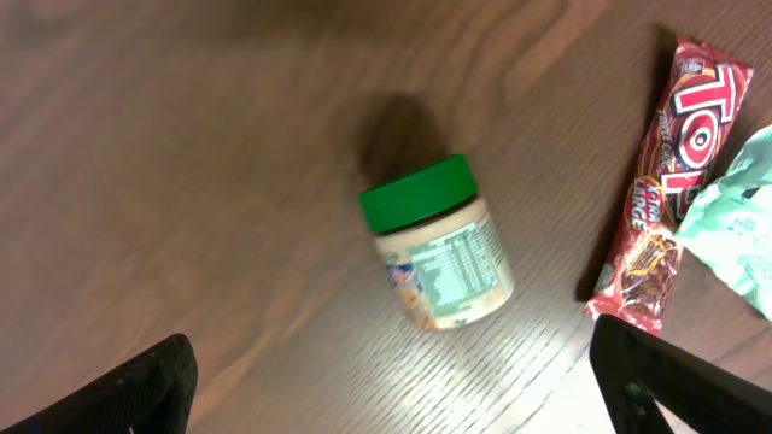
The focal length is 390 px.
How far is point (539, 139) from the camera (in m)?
0.251
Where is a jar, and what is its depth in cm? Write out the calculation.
Position in the image: (427, 217)
Endpoints: (409, 175), (471, 321)
Size in the image = √((471 - 409)² + (321 - 175)²) = 159 px
True size ≈ 8.1 cm
Distance = focal length × true size / size in the image = 390 × 8.1 / 159 = 19.9 cm
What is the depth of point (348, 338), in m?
0.277
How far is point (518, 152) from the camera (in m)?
0.253
